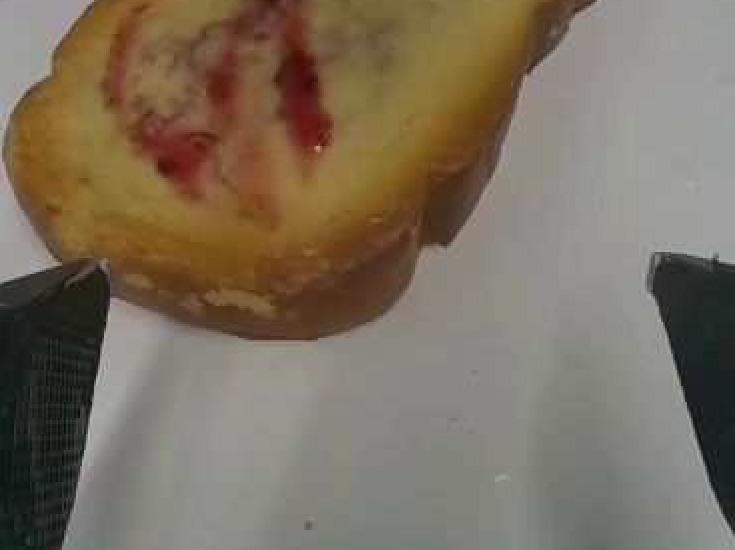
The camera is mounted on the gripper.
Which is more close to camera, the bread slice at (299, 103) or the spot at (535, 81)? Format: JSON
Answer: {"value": "bread slice at (299, 103)"}
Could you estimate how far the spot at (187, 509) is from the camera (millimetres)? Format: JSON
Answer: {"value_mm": 141}
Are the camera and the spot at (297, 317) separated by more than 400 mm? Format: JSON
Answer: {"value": false}
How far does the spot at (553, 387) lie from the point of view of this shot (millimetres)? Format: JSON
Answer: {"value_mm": 151}
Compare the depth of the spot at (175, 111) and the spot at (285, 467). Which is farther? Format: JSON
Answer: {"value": "spot at (175, 111)"}
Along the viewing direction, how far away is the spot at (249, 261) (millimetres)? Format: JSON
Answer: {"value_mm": 146}
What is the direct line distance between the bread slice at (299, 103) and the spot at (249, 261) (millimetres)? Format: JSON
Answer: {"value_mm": 41}
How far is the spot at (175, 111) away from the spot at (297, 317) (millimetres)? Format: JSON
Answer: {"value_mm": 55}
